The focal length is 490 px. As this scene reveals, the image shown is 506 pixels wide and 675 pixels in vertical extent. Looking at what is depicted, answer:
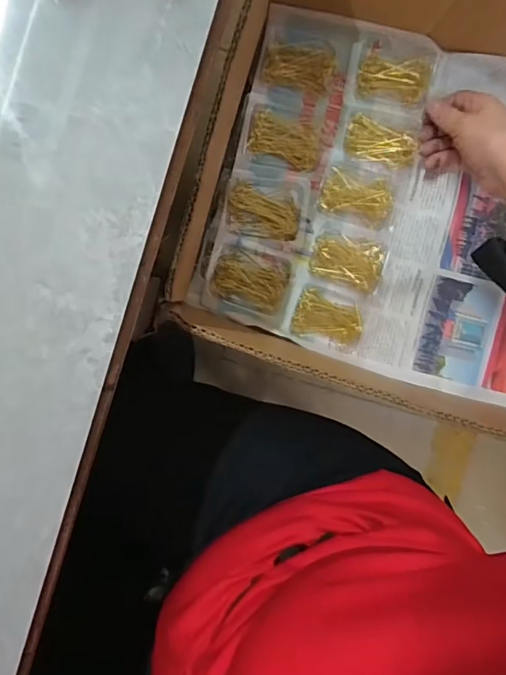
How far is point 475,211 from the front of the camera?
20.38 inches

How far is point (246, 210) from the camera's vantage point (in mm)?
498

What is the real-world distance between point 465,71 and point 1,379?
526mm

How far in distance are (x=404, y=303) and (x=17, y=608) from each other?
0.428m

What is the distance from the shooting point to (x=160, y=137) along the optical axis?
270 millimetres

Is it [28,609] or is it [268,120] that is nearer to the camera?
[28,609]

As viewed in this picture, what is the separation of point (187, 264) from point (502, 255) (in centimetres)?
29.7

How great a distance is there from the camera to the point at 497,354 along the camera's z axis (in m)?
0.529

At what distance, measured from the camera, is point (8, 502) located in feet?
0.925

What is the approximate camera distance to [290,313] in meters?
0.516

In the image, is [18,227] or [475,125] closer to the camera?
[18,227]

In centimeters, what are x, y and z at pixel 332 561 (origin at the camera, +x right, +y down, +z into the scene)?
(4.8, 13.3, 29.6)

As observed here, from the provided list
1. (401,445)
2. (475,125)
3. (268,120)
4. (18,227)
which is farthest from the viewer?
(401,445)

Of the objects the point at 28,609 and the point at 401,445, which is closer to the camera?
the point at 28,609

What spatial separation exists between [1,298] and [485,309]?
0.465 meters

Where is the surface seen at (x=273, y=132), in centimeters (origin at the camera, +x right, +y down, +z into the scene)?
(2.2, -20.9, 48.9)

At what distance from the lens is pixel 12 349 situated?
272 mm

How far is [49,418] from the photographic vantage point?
279mm

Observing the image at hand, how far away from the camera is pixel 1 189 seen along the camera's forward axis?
0.874 ft

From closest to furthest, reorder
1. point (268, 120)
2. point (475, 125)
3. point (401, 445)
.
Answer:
point (475, 125) < point (268, 120) < point (401, 445)

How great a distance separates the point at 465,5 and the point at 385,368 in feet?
1.151

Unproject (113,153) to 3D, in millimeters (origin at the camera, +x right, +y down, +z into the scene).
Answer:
(-78, -103, 270)

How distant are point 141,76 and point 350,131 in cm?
28.7
